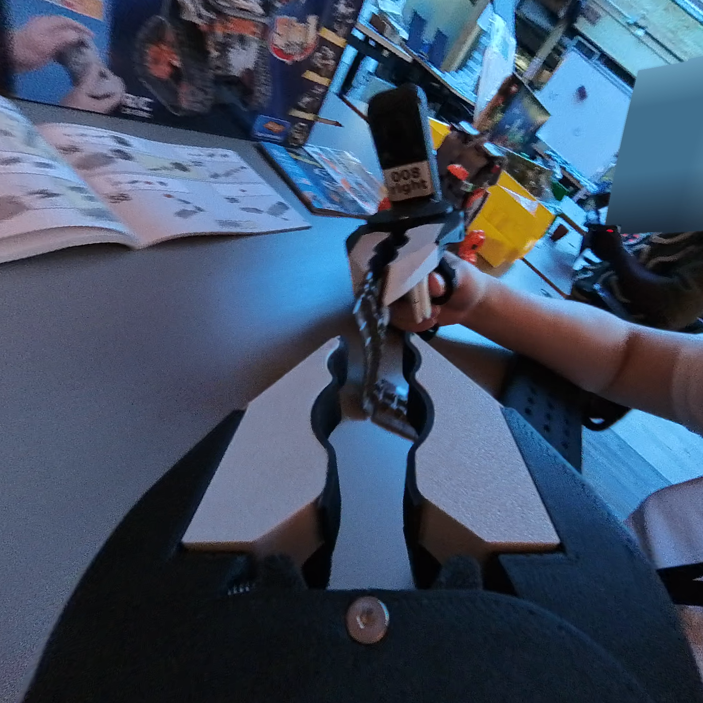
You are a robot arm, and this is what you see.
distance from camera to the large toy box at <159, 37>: 0.322 m
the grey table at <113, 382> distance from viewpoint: 0.188 m
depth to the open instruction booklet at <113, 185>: 0.275 m
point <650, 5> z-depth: 4.756 m
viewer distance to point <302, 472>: 0.077 m
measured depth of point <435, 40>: 4.690 m
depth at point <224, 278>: 0.276 m
